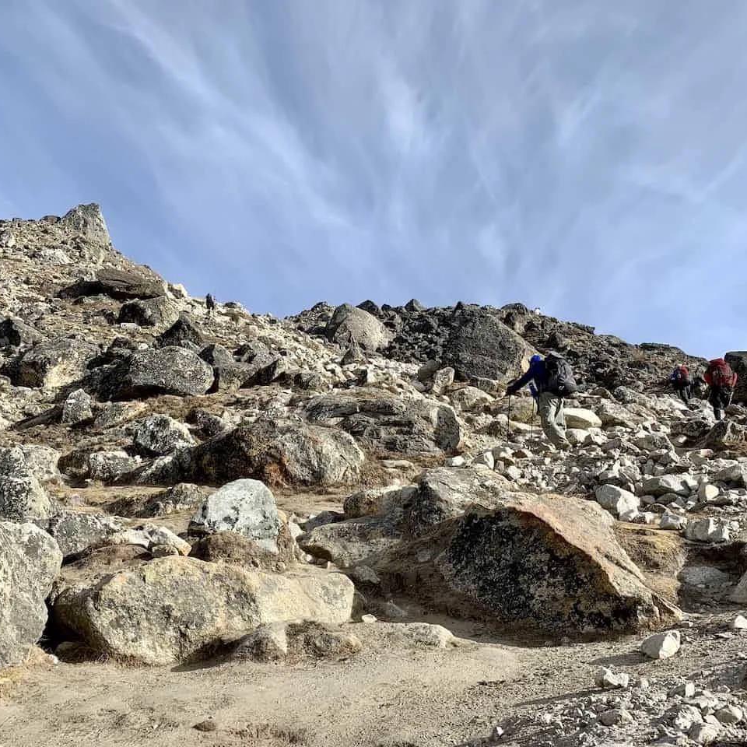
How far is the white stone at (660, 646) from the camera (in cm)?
455.1
